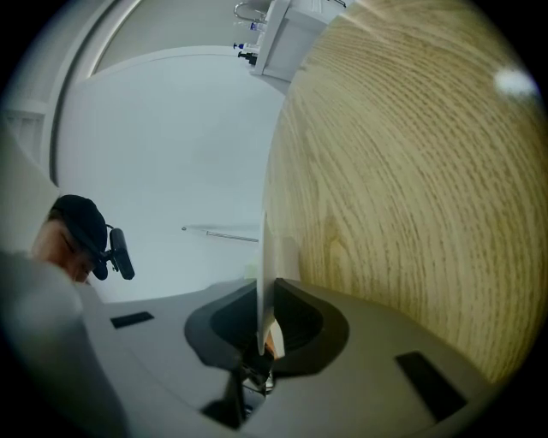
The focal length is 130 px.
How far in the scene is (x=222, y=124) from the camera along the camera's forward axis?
0.636 m

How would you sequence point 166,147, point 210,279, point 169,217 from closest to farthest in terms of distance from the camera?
1. point 166,147
2. point 169,217
3. point 210,279

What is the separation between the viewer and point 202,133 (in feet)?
2.057

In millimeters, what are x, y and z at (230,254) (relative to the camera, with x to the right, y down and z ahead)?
(-332, 275, 913)

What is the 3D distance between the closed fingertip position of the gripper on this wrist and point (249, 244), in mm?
848

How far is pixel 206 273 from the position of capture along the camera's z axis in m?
0.920

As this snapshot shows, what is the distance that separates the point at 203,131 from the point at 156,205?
565 mm

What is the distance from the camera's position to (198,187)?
72.4 cm

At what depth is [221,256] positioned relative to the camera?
902 millimetres

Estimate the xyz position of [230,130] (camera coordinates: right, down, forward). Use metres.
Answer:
(-0.263, -0.506, 0.660)

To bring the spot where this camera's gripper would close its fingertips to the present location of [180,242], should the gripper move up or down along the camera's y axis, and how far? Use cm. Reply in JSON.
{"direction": "down", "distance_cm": 12.7}

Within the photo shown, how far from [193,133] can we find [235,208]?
0.526 metres

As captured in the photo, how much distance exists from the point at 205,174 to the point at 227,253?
0.566 meters

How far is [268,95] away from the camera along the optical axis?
2.061ft

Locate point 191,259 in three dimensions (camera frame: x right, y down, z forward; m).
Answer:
(-0.634, 0.319, 0.857)

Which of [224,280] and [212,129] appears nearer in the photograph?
[212,129]

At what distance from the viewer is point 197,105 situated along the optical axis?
1.841ft

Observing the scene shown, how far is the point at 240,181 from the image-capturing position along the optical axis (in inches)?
30.37

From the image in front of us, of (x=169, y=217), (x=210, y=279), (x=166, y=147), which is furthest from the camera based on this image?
(x=210, y=279)

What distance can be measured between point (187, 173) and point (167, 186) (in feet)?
0.550

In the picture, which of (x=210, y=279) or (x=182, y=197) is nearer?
(x=182, y=197)

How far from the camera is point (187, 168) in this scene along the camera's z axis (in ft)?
2.203

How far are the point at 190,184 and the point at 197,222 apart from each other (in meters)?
0.253

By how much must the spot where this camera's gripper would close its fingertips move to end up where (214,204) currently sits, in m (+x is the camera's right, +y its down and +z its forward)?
(-0.381, -0.130, 0.674)

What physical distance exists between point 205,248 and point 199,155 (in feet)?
2.040

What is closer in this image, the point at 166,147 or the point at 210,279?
the point at 166,147
